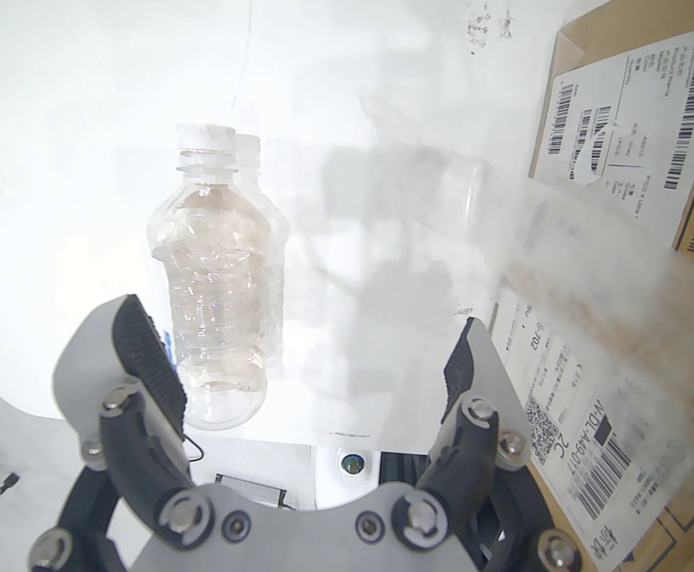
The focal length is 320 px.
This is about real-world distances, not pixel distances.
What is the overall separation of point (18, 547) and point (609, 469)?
2.303m

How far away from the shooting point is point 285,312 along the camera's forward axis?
9.15 inches

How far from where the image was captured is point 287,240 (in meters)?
0.212

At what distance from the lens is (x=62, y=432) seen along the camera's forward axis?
999 millimetres

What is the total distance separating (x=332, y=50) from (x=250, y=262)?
0.415 ft

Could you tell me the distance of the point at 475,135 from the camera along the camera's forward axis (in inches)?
7.68

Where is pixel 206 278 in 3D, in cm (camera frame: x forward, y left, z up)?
(16.3, 7.6, 0.4)

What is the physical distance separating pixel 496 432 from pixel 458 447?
1.3cm

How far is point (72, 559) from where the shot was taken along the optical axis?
5.0 centimetres

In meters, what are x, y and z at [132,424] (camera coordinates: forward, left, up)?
(0.069, 0.053, -0.034)

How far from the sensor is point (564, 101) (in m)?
0.174

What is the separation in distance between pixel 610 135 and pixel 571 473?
150mm

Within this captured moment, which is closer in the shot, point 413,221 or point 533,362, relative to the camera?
point 533,362

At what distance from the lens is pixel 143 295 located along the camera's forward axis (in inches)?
8.74

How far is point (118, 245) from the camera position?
0.206 metres

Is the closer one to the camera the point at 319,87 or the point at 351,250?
the point at 319,87

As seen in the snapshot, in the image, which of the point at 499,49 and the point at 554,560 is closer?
the point at 554,560
